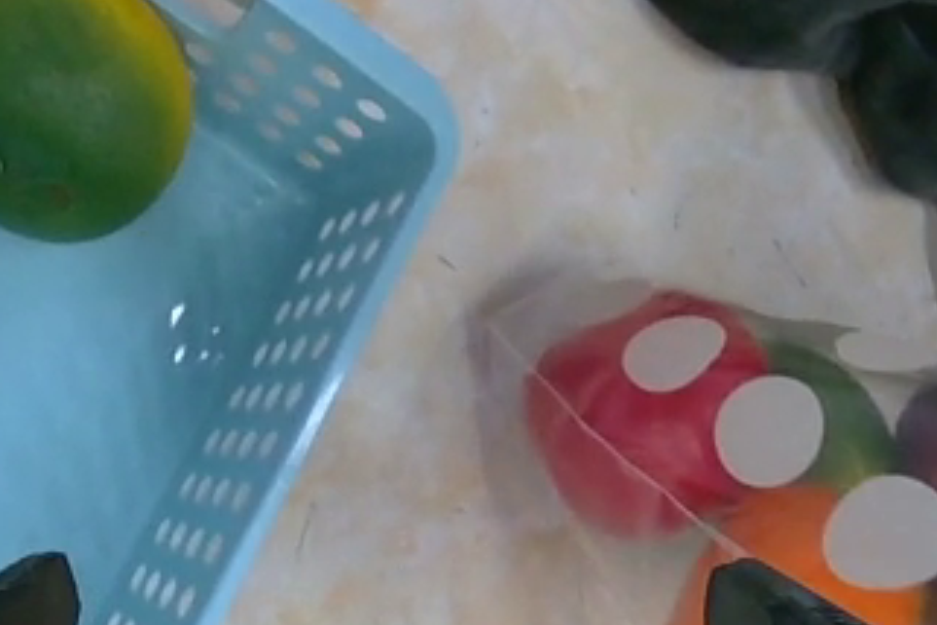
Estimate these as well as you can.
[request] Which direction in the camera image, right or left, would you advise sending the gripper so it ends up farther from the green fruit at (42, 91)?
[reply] right
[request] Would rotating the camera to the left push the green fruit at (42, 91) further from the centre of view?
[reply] no
